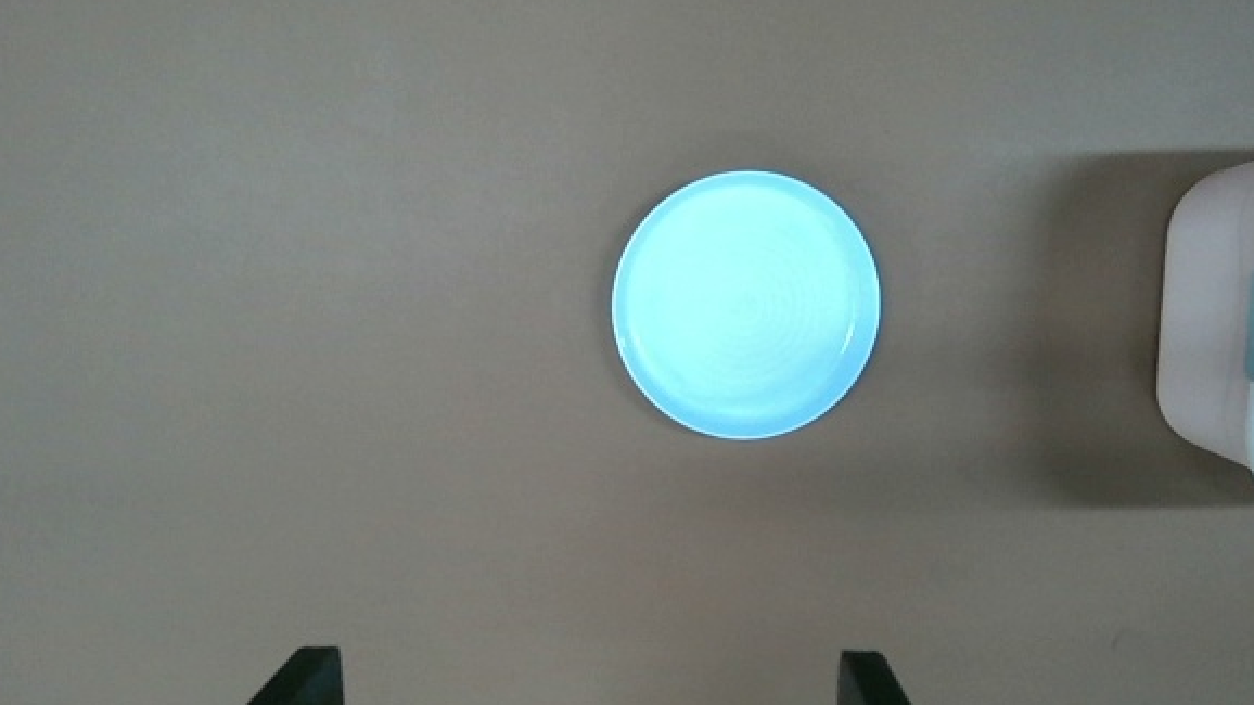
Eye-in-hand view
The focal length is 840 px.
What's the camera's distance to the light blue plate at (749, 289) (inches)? 23.4 inches.
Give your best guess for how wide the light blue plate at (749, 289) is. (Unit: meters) 0.186 meters.
